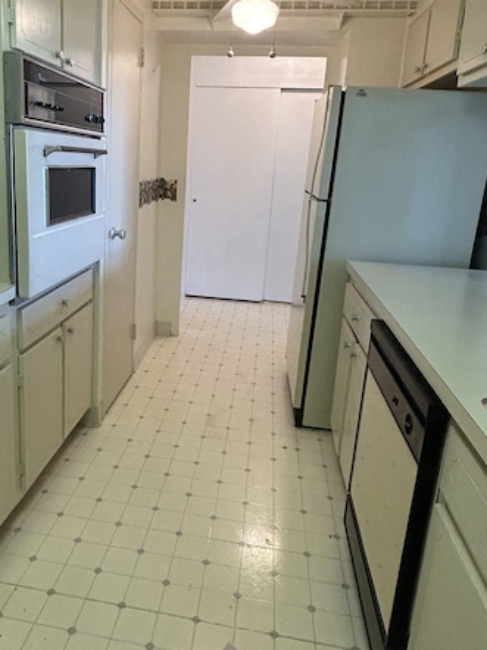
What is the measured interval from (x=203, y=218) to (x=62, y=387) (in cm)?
312

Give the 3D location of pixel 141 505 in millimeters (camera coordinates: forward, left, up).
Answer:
(2137, 430, -717)

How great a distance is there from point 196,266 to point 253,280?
0.59 meters

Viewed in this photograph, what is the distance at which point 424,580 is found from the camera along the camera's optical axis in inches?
50.9

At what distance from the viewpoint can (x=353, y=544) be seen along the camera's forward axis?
194cm

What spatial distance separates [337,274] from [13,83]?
68.7 inches

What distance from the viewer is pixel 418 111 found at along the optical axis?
2.41 m

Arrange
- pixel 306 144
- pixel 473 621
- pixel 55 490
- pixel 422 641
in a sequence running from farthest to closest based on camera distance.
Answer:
1. pixel 306 144
2. pixel 55 490
3. pixel 422 641
4. pixel 473 621

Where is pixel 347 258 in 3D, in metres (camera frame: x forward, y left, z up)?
(2.63, -0.50, 0.35)

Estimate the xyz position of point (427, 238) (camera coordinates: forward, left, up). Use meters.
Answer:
(2.60, -0.87, 0.44)

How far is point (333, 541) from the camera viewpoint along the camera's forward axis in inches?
82.9

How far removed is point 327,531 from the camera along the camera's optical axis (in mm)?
2159

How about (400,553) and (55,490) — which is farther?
(55,490)

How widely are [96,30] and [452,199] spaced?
5.99 feet

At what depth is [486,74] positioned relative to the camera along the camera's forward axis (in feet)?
6.52

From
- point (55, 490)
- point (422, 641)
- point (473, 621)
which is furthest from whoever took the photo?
point (55, 490)

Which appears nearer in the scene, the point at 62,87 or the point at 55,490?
the point at 62,87

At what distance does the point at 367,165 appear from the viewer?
8.13 ft

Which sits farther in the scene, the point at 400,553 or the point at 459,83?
the point at 459,83

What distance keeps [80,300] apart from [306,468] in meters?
1.32

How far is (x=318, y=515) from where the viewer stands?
2.25 m

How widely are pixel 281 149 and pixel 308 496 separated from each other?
3.30 meters

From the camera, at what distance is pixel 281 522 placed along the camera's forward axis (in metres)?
2.17
